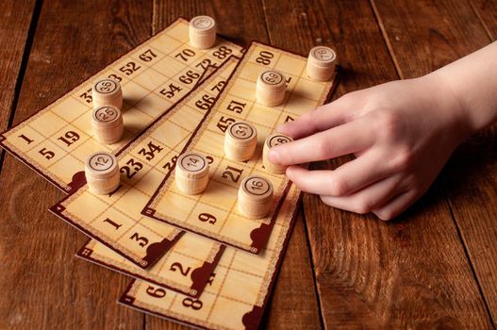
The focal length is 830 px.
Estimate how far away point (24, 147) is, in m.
0.552
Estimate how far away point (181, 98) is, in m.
0.601
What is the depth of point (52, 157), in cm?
54.9
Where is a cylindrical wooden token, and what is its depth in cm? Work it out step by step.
Location: (255, 197)
Edges: (253, 218), (257, 175)
Span in pixels = sqrt((257 - 253)^2 + (218 - 175)^2) = 43 px
True span: about 2.7 cm
Distance = focal length * true span / span in pixels = 830 * 2.7 / 43 = 52.1 cm
